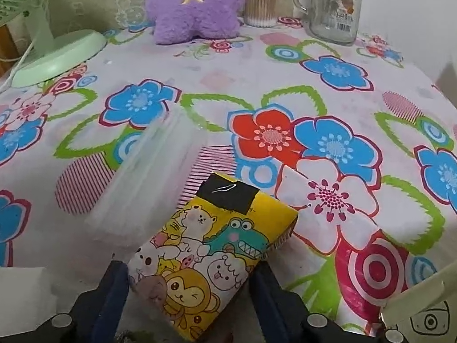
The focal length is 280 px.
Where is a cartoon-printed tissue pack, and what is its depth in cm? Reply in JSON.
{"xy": [192, 267], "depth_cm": 11.2}
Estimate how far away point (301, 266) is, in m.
0.131
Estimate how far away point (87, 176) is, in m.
0.188
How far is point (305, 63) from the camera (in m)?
0.265
